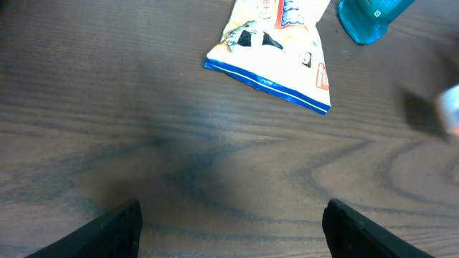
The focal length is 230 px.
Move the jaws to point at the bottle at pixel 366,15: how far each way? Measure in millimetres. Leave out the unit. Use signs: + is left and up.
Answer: (-177, 73)
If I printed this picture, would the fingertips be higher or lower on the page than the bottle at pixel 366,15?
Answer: lower
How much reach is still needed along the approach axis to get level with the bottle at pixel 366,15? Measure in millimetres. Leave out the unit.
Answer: 267
